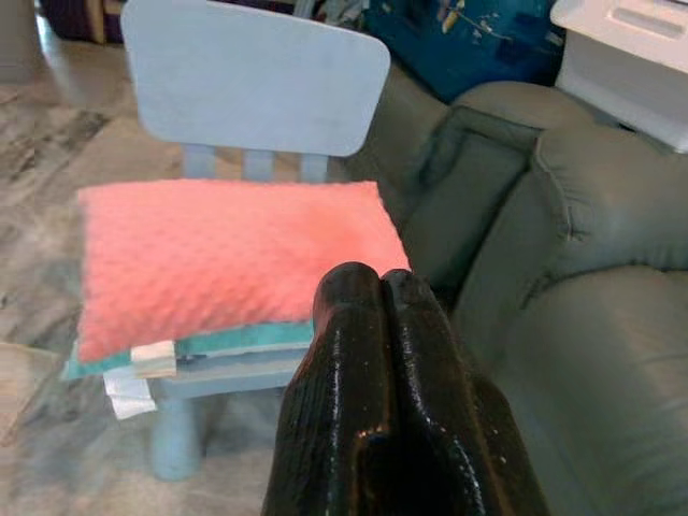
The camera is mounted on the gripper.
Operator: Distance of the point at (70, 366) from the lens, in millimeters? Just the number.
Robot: 531
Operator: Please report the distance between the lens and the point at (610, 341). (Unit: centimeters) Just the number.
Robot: 61.1
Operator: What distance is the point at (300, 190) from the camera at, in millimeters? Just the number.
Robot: 637
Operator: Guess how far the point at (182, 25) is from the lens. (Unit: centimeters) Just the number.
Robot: 55.9
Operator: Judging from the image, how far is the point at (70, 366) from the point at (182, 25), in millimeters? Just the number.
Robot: 453
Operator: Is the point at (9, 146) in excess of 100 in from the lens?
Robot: no
